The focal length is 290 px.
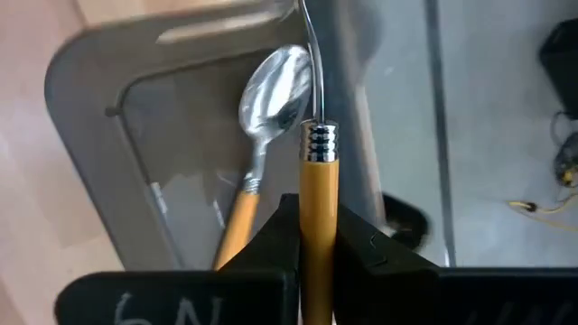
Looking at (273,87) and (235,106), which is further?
(235,106)

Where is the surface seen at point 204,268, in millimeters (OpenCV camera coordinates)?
(-58, 77, 207)

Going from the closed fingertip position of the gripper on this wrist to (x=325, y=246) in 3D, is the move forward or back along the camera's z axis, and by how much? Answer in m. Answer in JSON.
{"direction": "back", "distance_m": 0.034}

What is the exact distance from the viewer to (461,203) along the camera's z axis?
1.588m

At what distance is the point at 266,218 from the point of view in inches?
8.45

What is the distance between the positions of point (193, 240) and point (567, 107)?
241.8cm

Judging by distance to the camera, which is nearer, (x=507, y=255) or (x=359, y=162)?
(x=359, y=162)

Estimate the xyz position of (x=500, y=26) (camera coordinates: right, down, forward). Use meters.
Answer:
(1.106, -0.687, 1.498)

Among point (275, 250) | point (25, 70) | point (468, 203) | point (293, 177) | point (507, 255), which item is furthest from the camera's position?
point (507, 255)

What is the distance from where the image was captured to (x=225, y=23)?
7.36 inches

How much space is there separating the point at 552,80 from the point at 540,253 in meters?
1.150

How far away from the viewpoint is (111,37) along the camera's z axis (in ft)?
0.541

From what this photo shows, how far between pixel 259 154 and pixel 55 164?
0.117 metres

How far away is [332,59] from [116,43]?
13.1cm

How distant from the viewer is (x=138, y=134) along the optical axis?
0.178m

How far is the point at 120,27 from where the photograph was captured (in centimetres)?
16.6

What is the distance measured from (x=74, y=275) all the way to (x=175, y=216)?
6.7 cm

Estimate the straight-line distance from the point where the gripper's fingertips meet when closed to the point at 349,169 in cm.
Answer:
10.0

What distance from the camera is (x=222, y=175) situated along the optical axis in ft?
0.663

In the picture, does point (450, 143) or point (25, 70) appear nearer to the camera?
point (25, 70)

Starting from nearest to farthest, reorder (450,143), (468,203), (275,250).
(275,250) < (450,143) < (468,203)

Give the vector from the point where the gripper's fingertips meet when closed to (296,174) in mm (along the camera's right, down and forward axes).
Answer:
(-3, -7, 110)

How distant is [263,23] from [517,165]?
2.081 m

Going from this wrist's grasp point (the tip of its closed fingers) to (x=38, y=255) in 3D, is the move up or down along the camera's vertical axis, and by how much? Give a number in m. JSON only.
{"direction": "down", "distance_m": 0.037}

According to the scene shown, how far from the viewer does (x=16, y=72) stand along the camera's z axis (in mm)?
151

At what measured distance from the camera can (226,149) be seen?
200mm

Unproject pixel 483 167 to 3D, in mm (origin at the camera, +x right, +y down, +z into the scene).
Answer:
(1093, 44, 1615)
